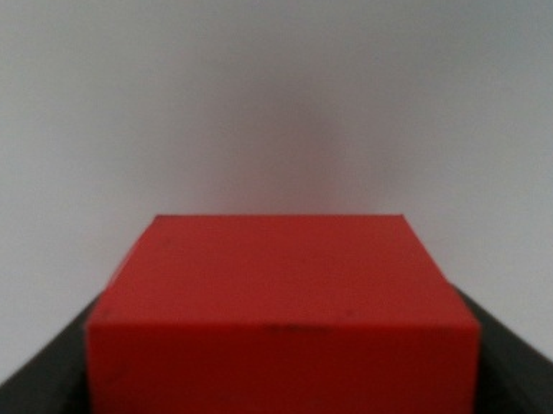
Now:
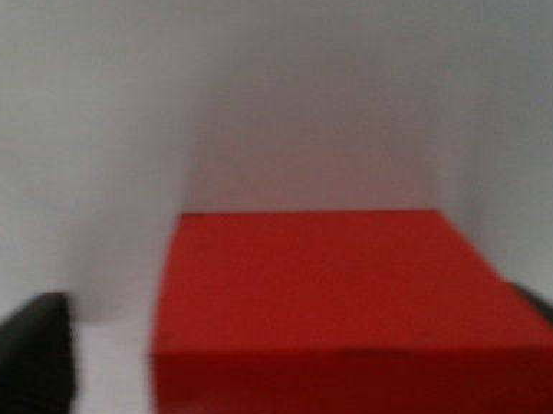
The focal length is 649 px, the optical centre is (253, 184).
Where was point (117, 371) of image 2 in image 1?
out of view
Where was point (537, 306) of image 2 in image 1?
on the gripper
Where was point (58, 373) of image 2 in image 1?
on the gripper
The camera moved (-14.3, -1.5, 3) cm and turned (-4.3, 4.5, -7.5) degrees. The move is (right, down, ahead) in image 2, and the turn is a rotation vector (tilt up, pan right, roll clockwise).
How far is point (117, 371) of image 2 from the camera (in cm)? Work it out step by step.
Same point in image 1: out of view, so can't triangulate
Depth: about 13.6 cm
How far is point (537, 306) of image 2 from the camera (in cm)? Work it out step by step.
Same point in image 1: it moves with the camera, so can't triangulate
Depth: about 10.5 cm
